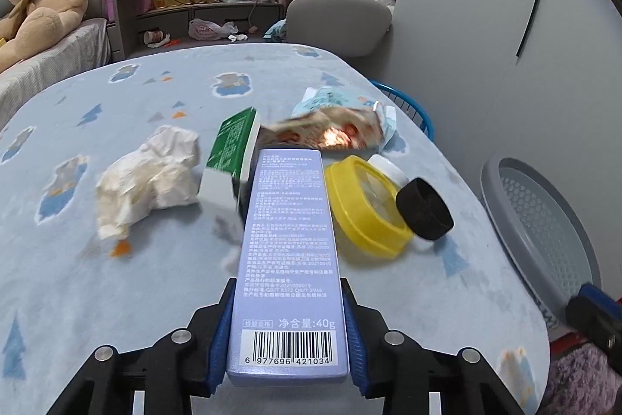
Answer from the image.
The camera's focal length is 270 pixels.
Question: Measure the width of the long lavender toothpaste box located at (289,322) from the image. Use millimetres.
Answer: 42 millimetres

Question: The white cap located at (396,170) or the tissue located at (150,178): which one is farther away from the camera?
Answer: the white cap

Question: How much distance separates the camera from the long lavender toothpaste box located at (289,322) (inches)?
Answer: 3.7 inches

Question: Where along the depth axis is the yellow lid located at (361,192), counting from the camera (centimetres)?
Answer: 14.8 centimetres

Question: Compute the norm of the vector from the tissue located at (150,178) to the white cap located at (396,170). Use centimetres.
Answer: 18.1 centimetres

